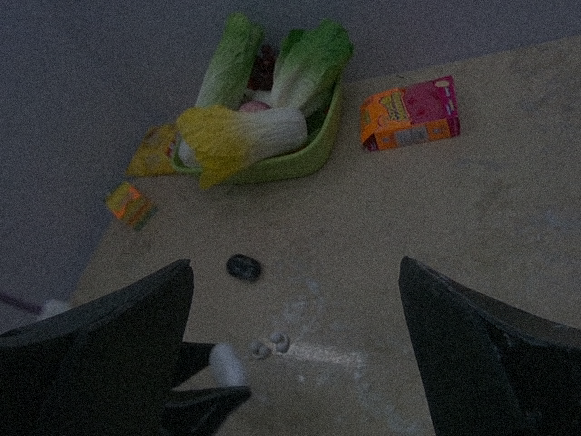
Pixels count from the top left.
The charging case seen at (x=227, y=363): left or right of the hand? left
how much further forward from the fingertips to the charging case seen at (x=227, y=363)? 1.7 inches
